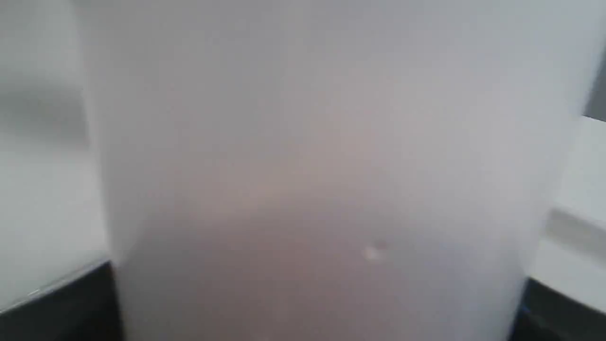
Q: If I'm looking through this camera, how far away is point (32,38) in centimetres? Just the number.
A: 42.2
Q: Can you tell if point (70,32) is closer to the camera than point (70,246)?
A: no
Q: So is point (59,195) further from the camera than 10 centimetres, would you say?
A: yes
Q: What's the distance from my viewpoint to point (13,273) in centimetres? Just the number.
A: 16.6
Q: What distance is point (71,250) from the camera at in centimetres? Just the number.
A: 17.9
